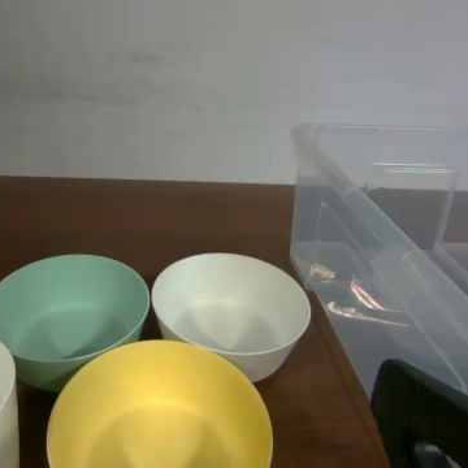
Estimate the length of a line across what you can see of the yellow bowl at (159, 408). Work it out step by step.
Physical size ≈ 11.7 cm
Edge pixels: (56, 404), (263, 404)
Size in the image = 263 - 56 = 207 px
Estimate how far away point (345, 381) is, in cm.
31.7
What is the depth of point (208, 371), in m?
0.269
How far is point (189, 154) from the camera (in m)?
0.608
